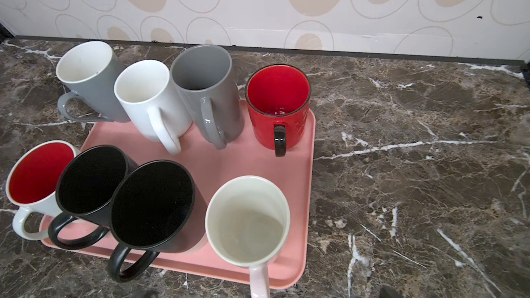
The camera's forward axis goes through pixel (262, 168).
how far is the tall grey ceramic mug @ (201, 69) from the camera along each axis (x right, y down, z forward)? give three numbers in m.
-0.091, -0.134, 0.324
